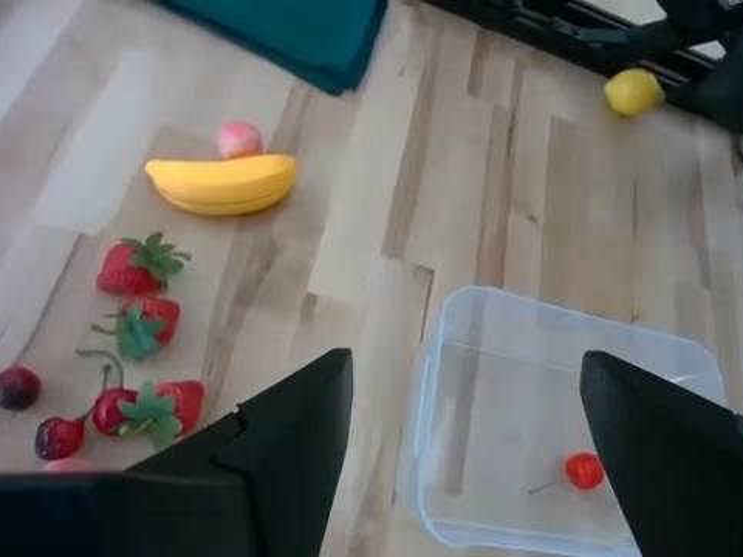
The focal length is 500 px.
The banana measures 3.5 cm across.
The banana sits 32.4 cm from the camera.
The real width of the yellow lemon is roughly 5.0 cm.
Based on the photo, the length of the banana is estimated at 8.7 cm.
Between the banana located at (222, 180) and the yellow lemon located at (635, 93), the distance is 40.2 cm.
